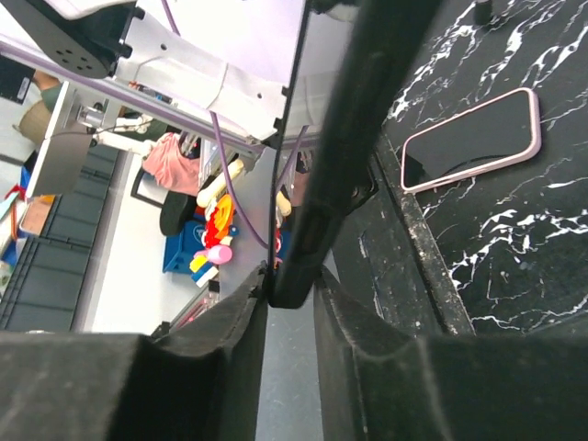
**Question:** What distance separates the spot at pixel (556,113) from the camera? Roughly is fine.
**Answer:** Somewhere near 322 mm.

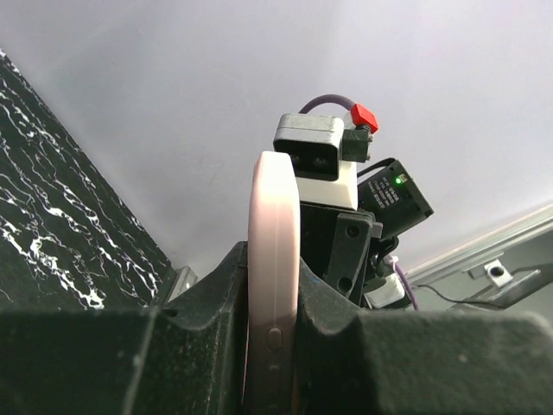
**Question:** What distance separates the spot at pixel (175,278) from the camera? Roughly is fine.
**Answer:** Somewhere near 771 mm.

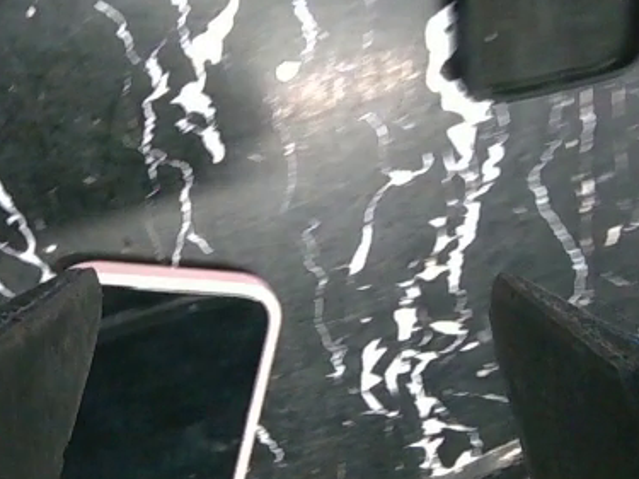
**Question:** What distance separates the spot at pixel (261,259) from the camera? Roughly is fine.
**Answer:** Somewhere near 232 mm.

